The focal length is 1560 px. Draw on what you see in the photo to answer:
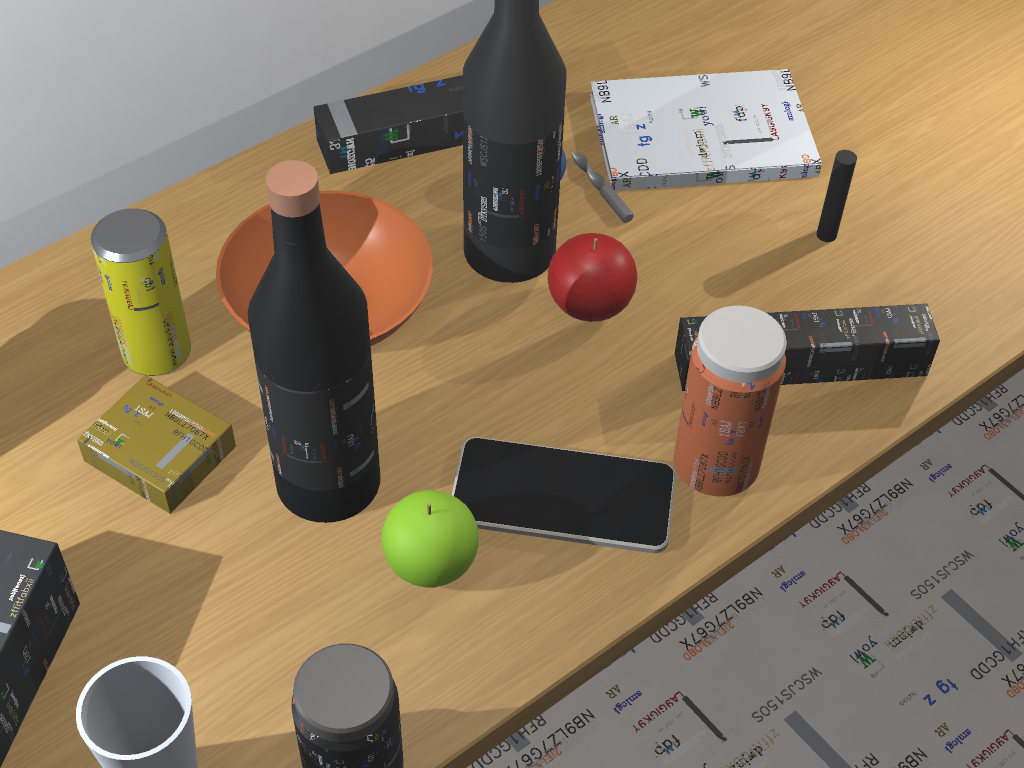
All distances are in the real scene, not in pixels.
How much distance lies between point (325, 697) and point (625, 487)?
0.313m

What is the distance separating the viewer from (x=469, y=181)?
3.945 feet

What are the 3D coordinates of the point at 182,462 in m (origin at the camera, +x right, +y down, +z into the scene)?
(-0.234, 0.056, 1.112)

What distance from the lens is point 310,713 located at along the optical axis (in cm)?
90.0

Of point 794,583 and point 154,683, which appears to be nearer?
point 154,683

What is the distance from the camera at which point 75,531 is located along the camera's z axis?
110.6 centimetres

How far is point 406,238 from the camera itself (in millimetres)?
1243

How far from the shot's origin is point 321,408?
1013 millimetres

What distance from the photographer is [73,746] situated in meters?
1.004

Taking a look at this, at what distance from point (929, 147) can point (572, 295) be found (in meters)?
0.392

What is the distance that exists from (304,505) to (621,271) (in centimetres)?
30.3

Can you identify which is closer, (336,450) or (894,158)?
(336,450)

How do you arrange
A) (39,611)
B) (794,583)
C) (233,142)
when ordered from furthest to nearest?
(794,583) > (233,142) > (39,611)

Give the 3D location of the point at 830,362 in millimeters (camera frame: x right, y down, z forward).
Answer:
(242, -16, 1186)

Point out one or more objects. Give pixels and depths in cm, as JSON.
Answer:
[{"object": "can", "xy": [141, 290], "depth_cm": 111.7}]

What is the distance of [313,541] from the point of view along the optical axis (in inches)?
43.52

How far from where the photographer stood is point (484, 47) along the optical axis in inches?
43.78
